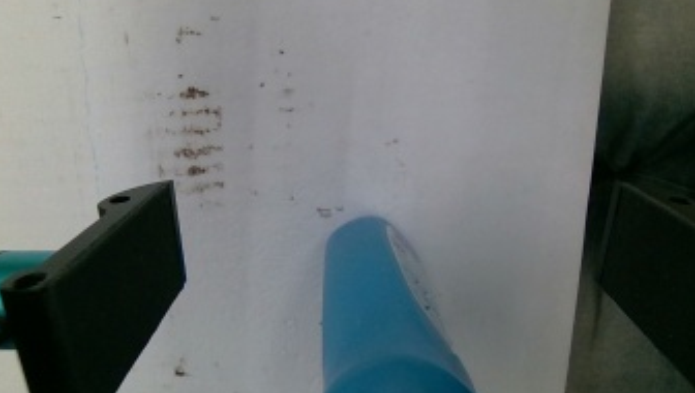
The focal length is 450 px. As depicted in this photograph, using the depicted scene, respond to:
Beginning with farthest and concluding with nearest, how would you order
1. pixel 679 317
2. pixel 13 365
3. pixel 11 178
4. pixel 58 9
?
pixel 13 365 → pixel 11 178 → pixel 58 9 → pixel 679 317

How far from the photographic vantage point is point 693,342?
0.256 ft

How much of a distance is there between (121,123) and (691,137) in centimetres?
42.3

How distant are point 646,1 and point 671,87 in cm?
7.0

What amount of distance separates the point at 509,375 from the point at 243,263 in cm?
18.9

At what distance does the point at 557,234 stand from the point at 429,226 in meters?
0.080

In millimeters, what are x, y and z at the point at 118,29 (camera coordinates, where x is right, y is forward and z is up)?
(-126, 245, 92)

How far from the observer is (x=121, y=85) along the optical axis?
25.2 centimetres

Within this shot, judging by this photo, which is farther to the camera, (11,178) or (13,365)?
(13,365)

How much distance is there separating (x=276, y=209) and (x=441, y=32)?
5.52 inches

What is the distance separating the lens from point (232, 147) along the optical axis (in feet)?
0.860

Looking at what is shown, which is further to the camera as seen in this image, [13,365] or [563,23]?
[13,365]

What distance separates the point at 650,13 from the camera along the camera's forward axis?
328 mm

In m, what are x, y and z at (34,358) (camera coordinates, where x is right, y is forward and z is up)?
(-0.044, 0.063, -0.023)

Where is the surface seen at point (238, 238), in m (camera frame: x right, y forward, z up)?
(-0.066, 0.275, -0.026)

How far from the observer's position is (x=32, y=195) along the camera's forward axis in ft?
0.874

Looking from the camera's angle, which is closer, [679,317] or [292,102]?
[679,317]

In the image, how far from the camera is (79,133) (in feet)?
0.847

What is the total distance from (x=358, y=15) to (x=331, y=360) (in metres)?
0.186

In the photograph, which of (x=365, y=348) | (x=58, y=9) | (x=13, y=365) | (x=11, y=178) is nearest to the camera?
(x=365, y=348)

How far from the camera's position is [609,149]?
15.50 inches

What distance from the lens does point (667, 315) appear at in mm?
83

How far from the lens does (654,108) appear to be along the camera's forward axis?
35.5 cm
